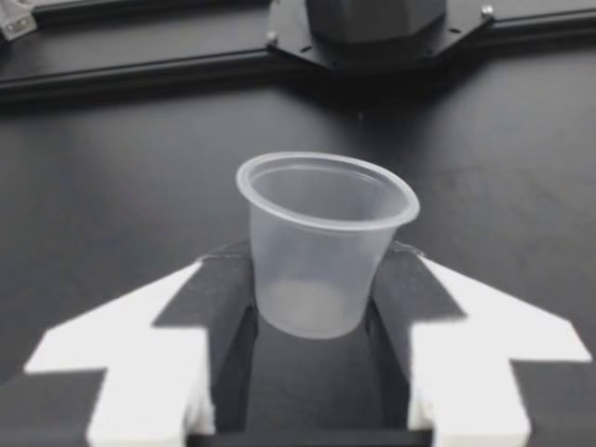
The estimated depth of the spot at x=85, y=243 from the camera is 0.398 m.
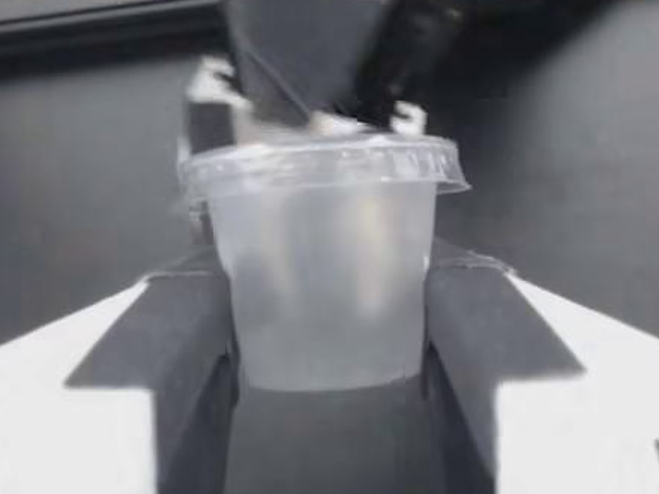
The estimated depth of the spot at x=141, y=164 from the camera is 0.459 m.
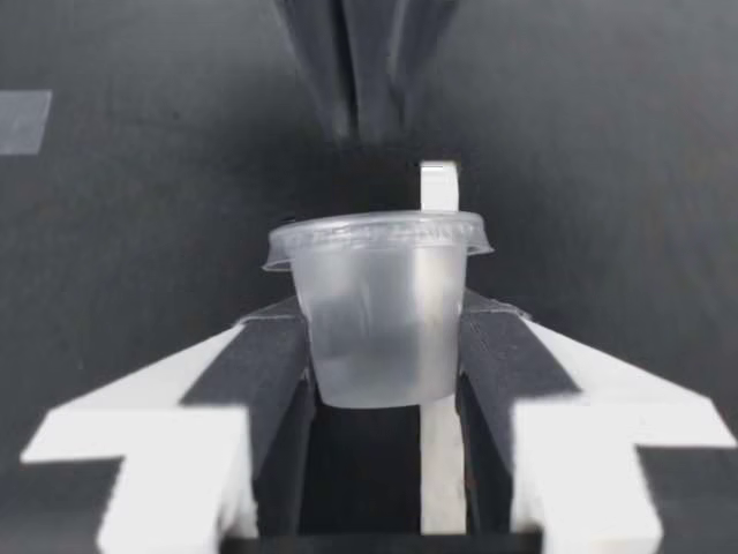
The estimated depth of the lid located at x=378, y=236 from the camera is 0.104 m.
